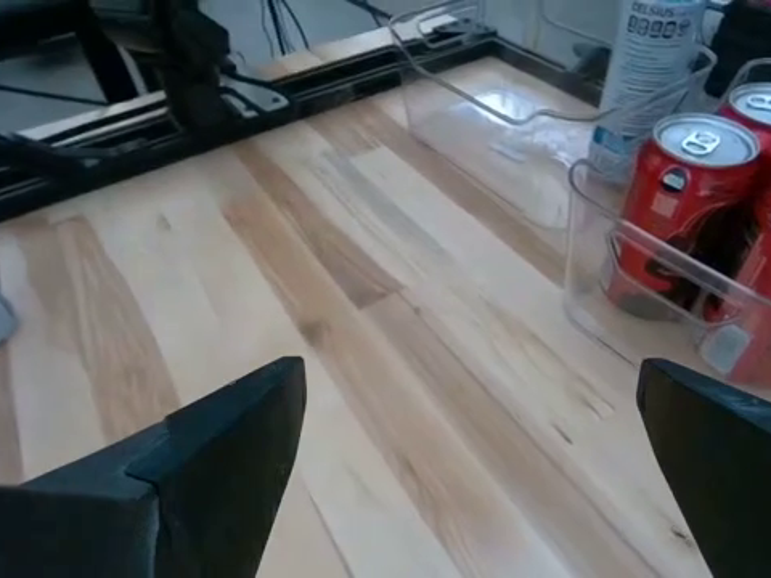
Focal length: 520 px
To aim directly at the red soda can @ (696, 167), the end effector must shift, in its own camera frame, up.
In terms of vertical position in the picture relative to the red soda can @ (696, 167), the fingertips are further down.
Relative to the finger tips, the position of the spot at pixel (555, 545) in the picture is lower.
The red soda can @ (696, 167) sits 0.269 meters from the camera.
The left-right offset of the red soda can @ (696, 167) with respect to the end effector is 0.129 meters to the right.
